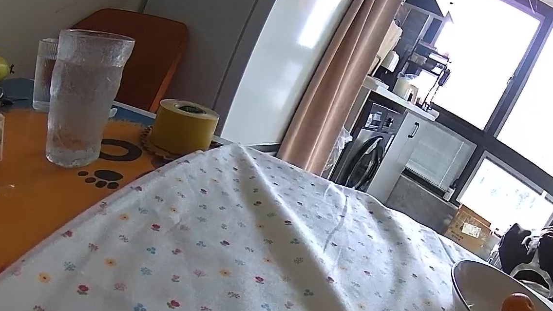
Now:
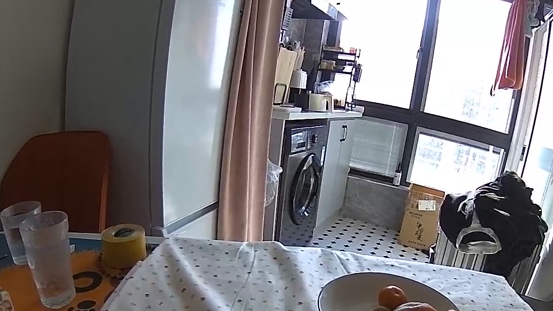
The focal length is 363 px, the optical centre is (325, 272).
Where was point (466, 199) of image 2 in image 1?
[530, 234]
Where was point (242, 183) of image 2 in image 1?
[312, 135]
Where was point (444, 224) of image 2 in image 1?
[502, 252]
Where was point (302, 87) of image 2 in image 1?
[390, 69]
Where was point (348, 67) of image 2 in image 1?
[437, 68]
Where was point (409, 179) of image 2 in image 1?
[460, 199]
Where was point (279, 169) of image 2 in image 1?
[349, 138]
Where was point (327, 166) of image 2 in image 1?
[388, 156]
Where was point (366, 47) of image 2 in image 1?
[458, 56]
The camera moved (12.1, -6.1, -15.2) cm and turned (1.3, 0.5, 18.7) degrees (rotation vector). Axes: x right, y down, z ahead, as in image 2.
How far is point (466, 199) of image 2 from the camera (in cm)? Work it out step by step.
Match in image 1: (530, 234)
Lens distortion: too large to triangulate
Depth by eye ≈ 141.8 cm
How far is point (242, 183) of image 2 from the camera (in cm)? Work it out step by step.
Match in image 1: (312, 135)
Lens distortion: too large to triangulate
Depth by eye ≈ 135.4 cm
